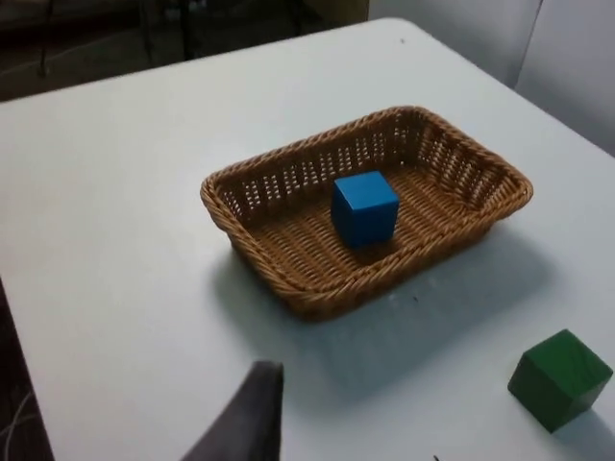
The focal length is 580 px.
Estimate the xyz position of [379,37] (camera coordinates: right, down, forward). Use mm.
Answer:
(119, -343, 964)

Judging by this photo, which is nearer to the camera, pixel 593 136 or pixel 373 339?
pixel 373 339

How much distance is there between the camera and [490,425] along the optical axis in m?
0.477

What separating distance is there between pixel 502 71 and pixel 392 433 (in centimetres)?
68.6

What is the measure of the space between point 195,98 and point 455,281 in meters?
0.441

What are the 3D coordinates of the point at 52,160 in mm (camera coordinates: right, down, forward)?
(-297, -101, 690)

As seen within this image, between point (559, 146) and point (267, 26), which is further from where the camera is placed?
point (267, 26)

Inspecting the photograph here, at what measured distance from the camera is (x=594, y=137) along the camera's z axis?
83.1cm

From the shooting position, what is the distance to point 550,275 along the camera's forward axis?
0.602 meters

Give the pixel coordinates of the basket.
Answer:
[289,274]

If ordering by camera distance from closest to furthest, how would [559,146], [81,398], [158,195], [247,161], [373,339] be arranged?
[81,398] → [373,339] → [247,161] → [158,195] → [559,146]

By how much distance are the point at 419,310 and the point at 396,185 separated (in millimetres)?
175

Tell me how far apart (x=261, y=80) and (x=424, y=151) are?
11.33 inches

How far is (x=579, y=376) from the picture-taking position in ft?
1.493

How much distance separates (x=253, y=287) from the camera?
22.35 inches

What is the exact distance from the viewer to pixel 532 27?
0.864 meters

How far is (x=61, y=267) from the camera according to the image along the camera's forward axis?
0.574 meters

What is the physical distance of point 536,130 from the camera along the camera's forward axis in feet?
2.599

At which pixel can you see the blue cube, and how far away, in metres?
[364, 207], 0.559 metres
